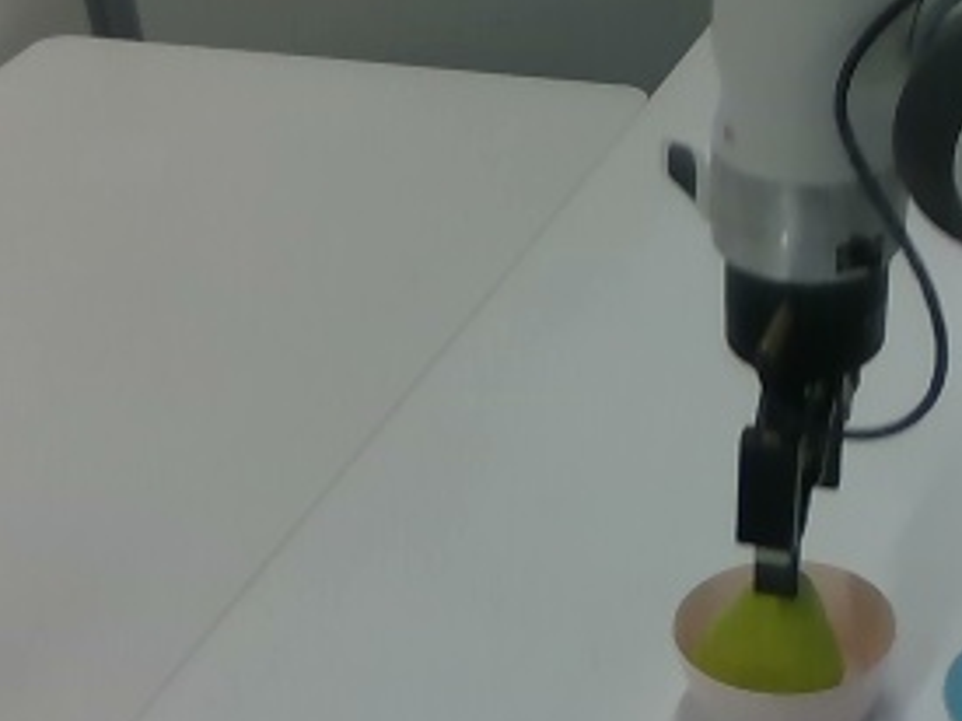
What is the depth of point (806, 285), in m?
0.961
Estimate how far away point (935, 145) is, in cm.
79.2
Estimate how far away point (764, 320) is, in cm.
94.5
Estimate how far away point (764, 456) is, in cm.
95.0
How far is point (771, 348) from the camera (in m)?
0.953
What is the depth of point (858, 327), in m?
0.947
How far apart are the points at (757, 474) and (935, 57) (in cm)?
23.0
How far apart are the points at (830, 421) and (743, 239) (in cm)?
10.7
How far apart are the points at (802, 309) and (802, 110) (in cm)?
9.7
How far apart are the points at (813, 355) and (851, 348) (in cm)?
1.8
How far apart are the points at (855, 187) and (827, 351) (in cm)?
8.4
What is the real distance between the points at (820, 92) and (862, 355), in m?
0.137
